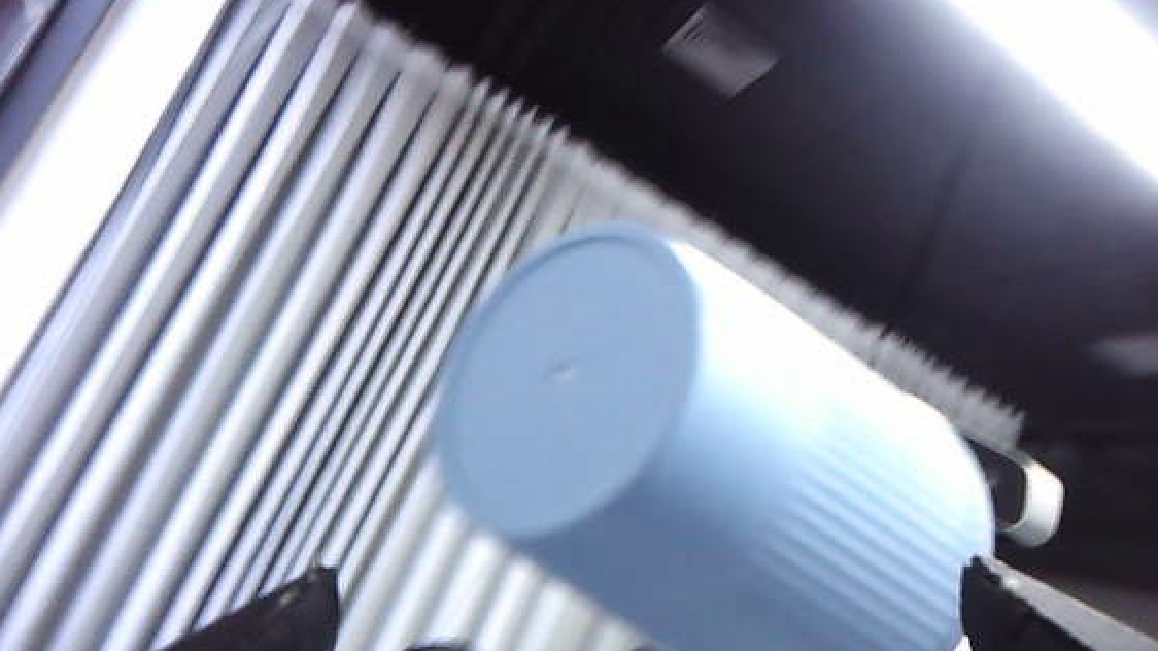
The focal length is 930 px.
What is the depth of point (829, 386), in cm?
15.9
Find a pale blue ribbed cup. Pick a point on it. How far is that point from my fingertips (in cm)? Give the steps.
Where the fingertips would meet: at (651, 591), depth ≈ 13.3 cm
Pale blue ribbed cup: at (680, 483), depth ≈ 13.8 cm
Ahead = object depth − fingertip depth = 13.8 − 13.3 = 0.5 cm
Right of the fingertips ≈ 0.4 cm
Down from the fingertips ≈ -1.5 cm
Straight-line distance = √(ahead² + right² + down²) = √(0.5² + 0.4² + (-1.5)²) = 1.6 cm
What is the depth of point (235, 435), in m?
2.682
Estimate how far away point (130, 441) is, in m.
2.566
